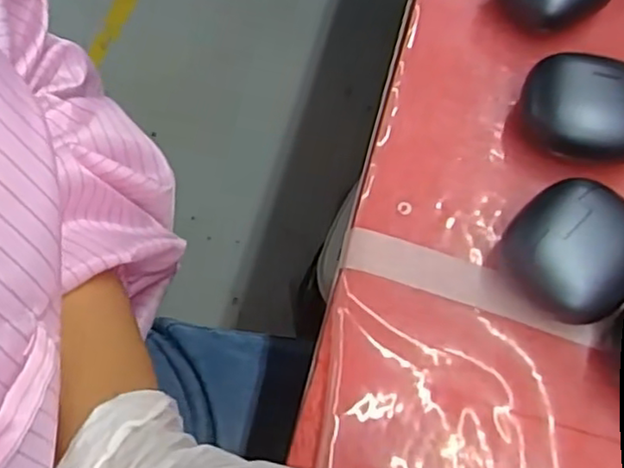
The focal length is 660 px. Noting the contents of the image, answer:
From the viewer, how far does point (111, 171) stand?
0.788 ft

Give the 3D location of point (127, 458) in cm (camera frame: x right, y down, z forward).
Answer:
(-4.7, 5.7, 16.7)

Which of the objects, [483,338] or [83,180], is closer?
[83,180]

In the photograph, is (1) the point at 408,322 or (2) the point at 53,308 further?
(1) the point at 408,322

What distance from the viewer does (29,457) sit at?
0.157m

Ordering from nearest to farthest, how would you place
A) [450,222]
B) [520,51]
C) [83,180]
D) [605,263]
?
[83,180]
[605,263]
[450,222]
[520,51]

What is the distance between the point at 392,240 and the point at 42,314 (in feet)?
0.562

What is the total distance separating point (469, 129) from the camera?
0.312 meters

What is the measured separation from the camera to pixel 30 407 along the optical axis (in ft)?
0.496

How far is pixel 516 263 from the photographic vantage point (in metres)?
0.266

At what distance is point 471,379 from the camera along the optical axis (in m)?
0.269

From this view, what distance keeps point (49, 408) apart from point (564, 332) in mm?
201

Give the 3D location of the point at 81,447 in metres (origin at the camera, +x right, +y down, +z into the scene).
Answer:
(-0.059, 0.055, 0.170)

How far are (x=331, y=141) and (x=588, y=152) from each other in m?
0.956

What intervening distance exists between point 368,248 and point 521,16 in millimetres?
144

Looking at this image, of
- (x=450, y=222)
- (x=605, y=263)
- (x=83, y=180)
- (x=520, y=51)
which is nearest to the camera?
(x=83, y=180)

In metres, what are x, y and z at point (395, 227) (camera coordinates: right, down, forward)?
(0.037, -0.003, 0.296)

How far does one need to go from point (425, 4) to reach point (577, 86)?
9.7 centimetres

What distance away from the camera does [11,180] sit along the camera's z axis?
0.471 ft

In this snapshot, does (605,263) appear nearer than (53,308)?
No

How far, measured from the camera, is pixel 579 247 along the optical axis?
26.0 cm

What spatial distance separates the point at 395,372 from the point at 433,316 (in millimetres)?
29

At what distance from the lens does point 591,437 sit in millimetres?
260
